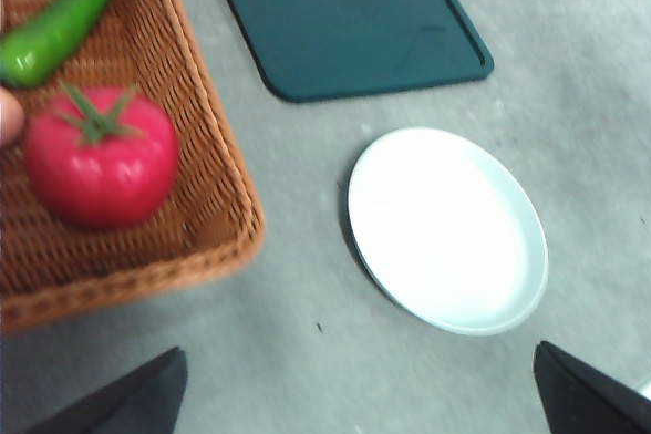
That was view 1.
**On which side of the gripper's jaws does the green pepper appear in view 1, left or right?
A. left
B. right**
A.

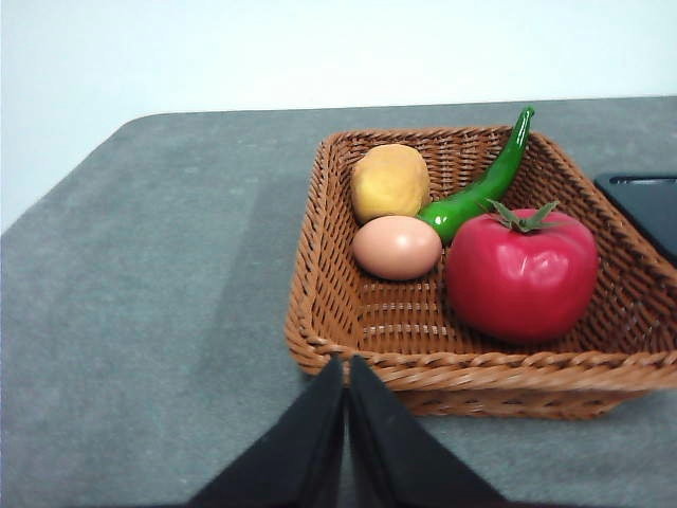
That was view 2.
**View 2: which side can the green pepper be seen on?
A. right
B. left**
A.

